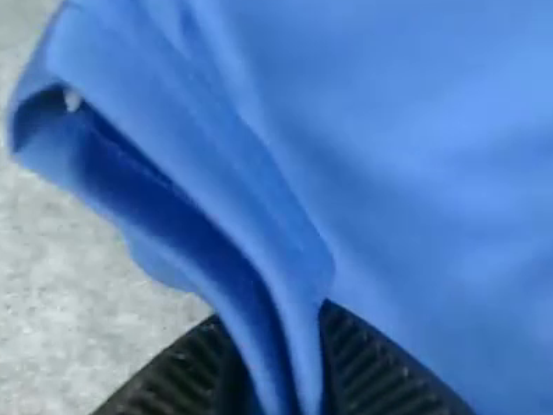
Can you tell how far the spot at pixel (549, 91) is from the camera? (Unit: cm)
13.2 centimetres.
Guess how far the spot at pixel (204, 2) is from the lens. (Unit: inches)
5.4 inches.
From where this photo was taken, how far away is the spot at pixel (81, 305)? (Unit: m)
0.186 metres.
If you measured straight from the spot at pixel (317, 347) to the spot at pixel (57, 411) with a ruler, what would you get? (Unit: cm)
12.5 centimetres.
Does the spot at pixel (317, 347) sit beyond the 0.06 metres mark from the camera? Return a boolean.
True
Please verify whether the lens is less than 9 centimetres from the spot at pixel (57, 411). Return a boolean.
False
